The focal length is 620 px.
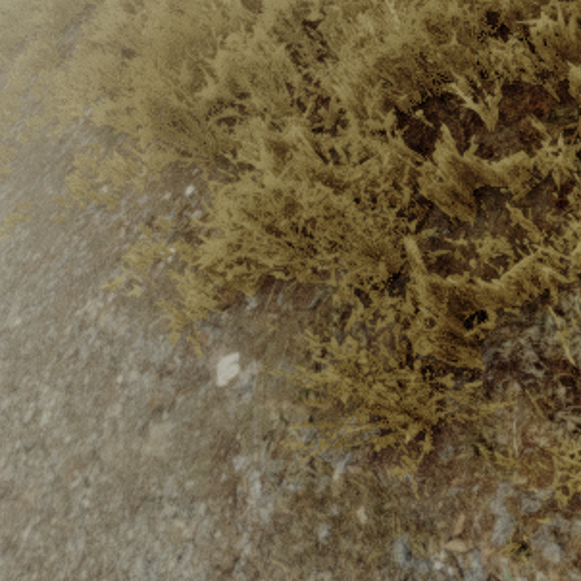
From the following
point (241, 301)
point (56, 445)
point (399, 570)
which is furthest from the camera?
point (56, 445)

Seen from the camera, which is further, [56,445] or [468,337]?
[56,445]

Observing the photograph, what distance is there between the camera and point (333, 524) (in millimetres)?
2396

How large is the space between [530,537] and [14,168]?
5.59 metres

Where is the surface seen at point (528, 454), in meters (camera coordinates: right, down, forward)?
(0.78, 0.51, 2.06)

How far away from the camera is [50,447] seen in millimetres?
3630

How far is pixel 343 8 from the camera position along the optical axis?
3.34 meters

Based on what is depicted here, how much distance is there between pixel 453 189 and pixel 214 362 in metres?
1.44

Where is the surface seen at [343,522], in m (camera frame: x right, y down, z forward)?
(0.20, 0.79, 2.38)

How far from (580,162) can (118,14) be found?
4.58m

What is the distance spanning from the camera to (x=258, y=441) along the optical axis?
2773 millimetres

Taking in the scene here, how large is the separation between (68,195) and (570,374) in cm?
419

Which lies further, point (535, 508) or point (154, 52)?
point (154, 52)

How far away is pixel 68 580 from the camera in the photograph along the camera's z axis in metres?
3.10

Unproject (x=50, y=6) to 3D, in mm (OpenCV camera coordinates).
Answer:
(-2999, -3587, 7526)

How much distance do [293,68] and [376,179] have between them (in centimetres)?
137

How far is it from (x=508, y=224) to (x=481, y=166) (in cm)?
26

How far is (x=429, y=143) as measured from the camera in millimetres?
2924

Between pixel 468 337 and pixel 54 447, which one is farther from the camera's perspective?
pixel 54 447

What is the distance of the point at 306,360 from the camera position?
9.20 feet

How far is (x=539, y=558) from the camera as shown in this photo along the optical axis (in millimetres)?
1928

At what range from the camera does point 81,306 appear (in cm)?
413

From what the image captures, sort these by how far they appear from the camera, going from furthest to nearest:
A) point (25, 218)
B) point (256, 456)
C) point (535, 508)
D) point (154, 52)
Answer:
point (25, 218) > point (154, 52) > point (256, 456) > point (535, 508)
